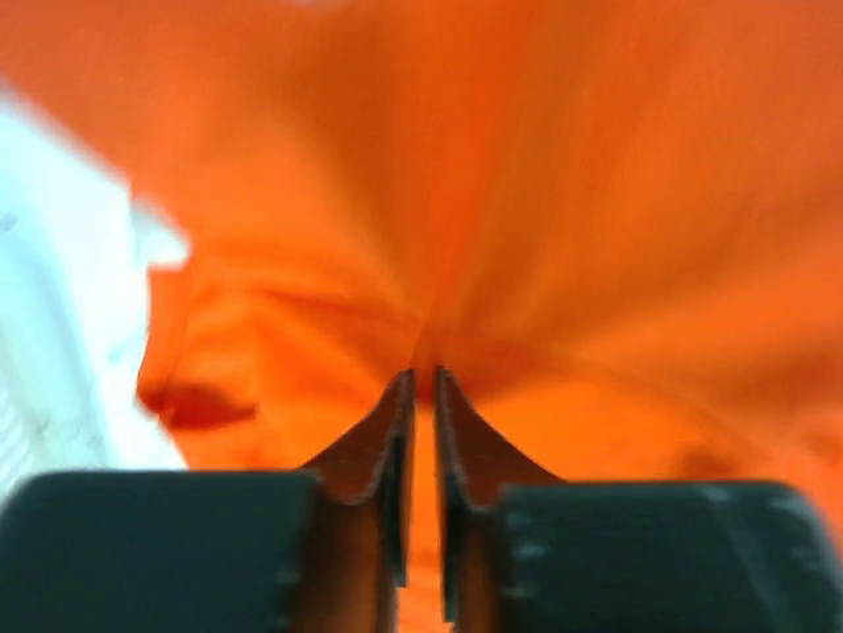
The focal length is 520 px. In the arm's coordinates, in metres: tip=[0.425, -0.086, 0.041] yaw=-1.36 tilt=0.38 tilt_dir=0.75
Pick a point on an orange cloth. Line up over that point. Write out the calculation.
Orange cloth: pixel (572, 203)
Where the gripper would land: (435, 348)
Gap right in the picture ~ 0.036 m
Gap up in the picture ~ 0.049 m
Picture right, in the arm's axes = (cos(yaw), sin(yaw)) = (cos(-1.36), sin(-1.36)) = (0.209, -0.978)
Picture up, in the arm's axes = (-sin(yaw), cos(yaw)) = (0.978, 0.209)
Move = gap right * picture right + gap up * picture up = 0.036 * (0.209, -0.978) + 0.049 * (0.978, 0.209) = (0.055, -0.025) m
Goal = tip + move = (0.425, -0.086) + (0.055, -0.025) = (0.480, -0.111) m
Length of the move = sqrt(0.055**2 + (-0.025)**2) = 0.060 m
Already lined up (within 0.02 m)? 0.060 >= 0.02, so no
